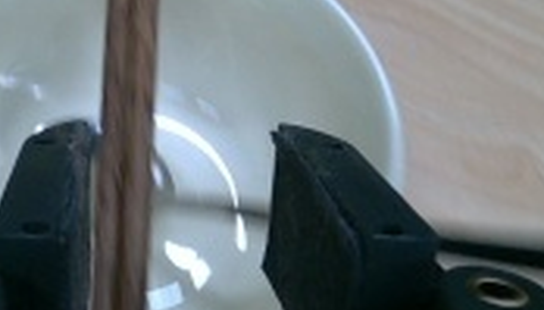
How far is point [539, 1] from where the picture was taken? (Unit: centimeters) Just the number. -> 30.5
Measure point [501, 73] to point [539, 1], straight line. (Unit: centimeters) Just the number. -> 4.5
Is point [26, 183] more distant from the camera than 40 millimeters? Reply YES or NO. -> YES
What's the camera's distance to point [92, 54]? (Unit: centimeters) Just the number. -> 20.8
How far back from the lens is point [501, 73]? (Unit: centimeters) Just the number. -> 28.1
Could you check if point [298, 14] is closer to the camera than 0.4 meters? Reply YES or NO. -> YES
